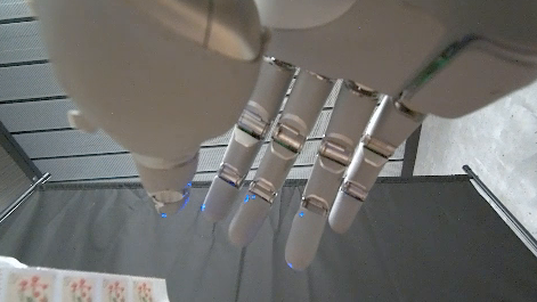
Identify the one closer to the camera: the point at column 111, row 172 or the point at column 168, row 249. point at column 168, row 249
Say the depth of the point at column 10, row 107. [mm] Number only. 1878
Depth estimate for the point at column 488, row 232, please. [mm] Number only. 650
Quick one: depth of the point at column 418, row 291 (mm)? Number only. 563
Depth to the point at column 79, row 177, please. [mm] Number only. 2164
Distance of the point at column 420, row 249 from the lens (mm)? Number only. 638
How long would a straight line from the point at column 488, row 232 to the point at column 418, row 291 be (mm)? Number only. 296
